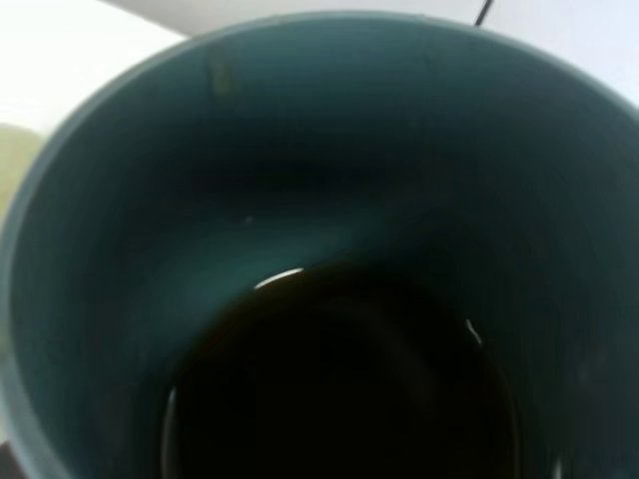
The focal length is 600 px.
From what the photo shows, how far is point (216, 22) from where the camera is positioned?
0.373 metres

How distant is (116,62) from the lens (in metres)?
0.341

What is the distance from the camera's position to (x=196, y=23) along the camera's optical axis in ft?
1.213

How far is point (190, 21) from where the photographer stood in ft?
1.211

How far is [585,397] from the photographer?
0.335 feet

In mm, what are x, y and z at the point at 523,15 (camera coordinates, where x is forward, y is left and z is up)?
(317, -108, 119)

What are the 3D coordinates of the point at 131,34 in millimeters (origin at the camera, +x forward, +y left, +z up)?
(352, 108, 121)

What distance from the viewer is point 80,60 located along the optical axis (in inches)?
13.29

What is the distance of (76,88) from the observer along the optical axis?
0.328 metres

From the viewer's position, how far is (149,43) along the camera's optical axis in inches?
13.83
